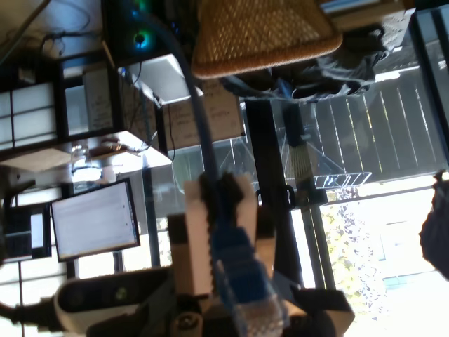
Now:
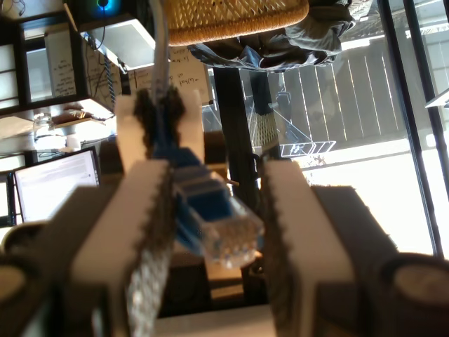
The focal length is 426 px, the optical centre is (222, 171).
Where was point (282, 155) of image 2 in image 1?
[315, 187]
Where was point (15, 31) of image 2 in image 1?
[55, 70]
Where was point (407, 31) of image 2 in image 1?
[441, 62]
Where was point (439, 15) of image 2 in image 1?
out of view
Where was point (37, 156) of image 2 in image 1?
[73, 188]
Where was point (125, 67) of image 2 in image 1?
[159, 101]
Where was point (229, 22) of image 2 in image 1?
[263, 54]
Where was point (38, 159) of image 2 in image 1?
[75, 191]
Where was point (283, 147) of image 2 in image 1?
[316, 179]
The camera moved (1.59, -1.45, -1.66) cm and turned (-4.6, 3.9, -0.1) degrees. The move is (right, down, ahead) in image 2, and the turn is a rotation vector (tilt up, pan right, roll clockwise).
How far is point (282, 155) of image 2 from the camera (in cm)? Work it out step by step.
Match in image 1: (315, 187)
Lens distortion: small
Corrected for the turn = (315, 187) rotated by (4.6, -3.9, 0.1) degrees = (285, 153)
Shift in x = 285 - 282 = 3 px, too small to triangulate
Depth by eye: about 314.2 cm
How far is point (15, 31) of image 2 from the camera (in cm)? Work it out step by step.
Match in image 1: (55, 70)
Lens distortion: small
Corrected for the turn = (55, 70) rotated by (4.6, -3.9, 0.1) degrees = (16, 29)
Shift in y = 29 - 31 = -2 px, too small to triangulate
Depth by eye: about 257.1 cm
